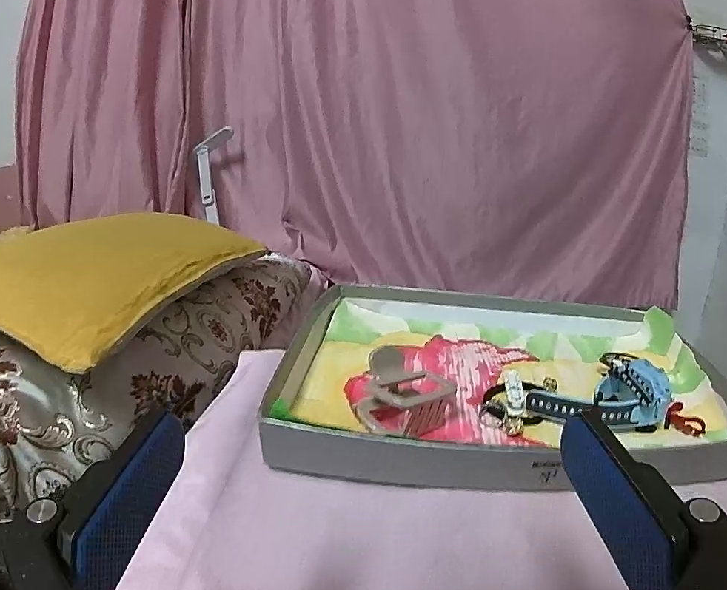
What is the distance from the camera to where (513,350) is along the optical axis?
1.347 feet

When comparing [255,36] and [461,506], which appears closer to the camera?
[461,506]

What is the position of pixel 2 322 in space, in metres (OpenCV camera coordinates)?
(-0.410, 0.034, 0.397)

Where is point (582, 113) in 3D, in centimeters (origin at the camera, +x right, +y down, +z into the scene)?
(63.5, -52.7, 113.9)

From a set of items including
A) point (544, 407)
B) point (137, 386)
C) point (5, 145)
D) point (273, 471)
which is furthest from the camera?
point (5, 145)

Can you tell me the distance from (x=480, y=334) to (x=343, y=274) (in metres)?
1.015

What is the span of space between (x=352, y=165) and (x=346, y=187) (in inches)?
2.77

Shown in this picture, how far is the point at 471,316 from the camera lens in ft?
1.505

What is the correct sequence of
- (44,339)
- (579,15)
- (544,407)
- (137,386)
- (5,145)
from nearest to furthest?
(544,407), (44,339), (137,386), (579,15), (5,145)

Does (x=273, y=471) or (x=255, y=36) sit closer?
(x=273, y=471)

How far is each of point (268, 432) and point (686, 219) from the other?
1.534 meters

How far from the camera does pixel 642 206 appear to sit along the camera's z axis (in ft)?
3.951

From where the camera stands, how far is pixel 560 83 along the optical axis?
3.670 feet

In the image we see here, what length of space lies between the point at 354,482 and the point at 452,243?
3.849ft

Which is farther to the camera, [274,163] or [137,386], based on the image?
[274,163]

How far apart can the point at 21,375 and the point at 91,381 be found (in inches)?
3.69

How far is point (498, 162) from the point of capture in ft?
4.051

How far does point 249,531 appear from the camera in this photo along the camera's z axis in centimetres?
20.6

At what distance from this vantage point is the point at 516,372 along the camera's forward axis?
352mm

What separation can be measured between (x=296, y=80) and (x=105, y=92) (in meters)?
0.736

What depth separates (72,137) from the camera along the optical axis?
139.9 centimetres

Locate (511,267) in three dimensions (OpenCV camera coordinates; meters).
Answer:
(0.456, -0.085, 1.357)

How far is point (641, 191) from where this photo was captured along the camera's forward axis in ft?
3.892
